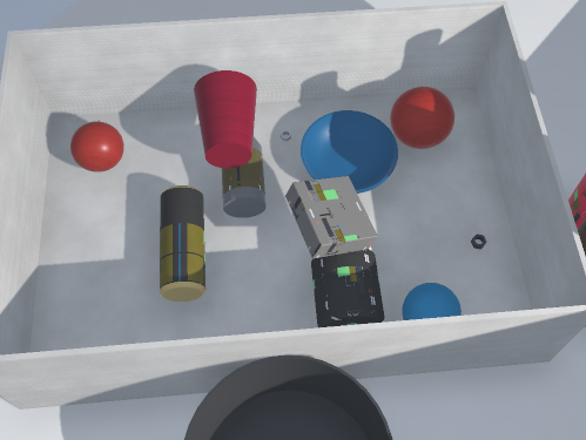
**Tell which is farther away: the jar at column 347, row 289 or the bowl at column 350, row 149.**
The bowl

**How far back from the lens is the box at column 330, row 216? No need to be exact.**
About 0.81 metres

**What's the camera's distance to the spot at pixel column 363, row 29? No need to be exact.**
About 0.91 metres

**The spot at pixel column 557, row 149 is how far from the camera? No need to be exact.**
About 0.99 metres

